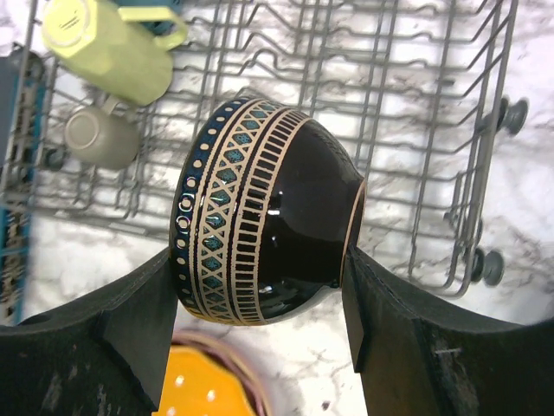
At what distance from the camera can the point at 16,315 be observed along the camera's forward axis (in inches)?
16.85

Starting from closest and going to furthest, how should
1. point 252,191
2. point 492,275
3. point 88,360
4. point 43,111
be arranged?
point 88,360
point 252,191
point 492,275
point 43,111

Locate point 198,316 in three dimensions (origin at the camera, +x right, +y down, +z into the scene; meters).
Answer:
(-0.034, 0.045, 0.143)

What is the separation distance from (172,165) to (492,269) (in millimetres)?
340

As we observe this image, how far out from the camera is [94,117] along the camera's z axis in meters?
0.352

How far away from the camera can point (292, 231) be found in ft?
0.397

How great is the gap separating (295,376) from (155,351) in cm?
30.4

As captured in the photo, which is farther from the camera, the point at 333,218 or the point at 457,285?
the point at 457,285

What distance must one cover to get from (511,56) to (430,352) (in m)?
0.399

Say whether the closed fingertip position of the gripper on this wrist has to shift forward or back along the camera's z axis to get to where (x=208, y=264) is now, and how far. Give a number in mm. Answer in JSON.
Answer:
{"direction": "back", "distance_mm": 30}

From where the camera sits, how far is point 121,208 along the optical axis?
1.342 ft

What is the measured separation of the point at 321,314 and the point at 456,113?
259 millimetres

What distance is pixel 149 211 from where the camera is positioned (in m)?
0.408

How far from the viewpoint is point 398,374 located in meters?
0.087

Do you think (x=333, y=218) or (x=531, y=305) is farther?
(x=531, y=305)

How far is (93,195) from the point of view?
422 mm

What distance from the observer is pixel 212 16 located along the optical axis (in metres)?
0.401

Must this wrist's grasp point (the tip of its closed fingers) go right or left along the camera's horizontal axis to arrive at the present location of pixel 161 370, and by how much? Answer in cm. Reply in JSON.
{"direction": "left", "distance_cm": 3.6}

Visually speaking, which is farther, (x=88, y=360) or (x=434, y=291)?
(x=434, y=291)

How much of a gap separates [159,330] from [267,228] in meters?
0.051

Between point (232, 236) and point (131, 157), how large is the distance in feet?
1.083

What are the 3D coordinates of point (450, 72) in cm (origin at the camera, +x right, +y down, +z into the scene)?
(18.1, -14.6, 35.6)

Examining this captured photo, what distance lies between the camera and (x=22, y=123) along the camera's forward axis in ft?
1.306

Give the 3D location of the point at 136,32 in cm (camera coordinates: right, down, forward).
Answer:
(-14.1, -17.5, 33.0)

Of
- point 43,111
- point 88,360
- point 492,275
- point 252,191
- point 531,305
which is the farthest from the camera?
point 43,111

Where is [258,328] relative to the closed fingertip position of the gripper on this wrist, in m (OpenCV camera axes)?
(-0.018, 0.114, 0.236)

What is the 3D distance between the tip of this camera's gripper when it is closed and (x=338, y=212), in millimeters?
39
